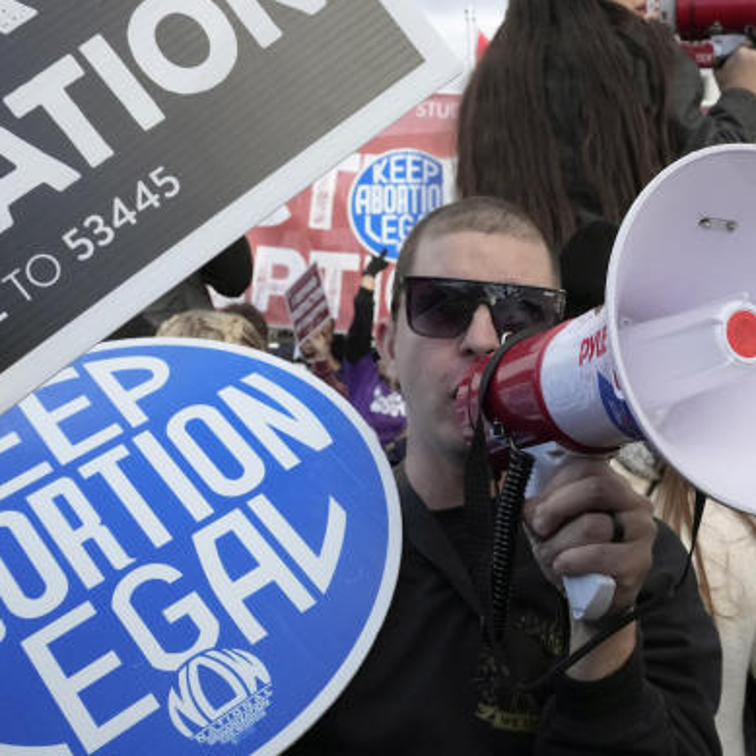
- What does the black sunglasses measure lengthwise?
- Around 13.9 cm, longest side.
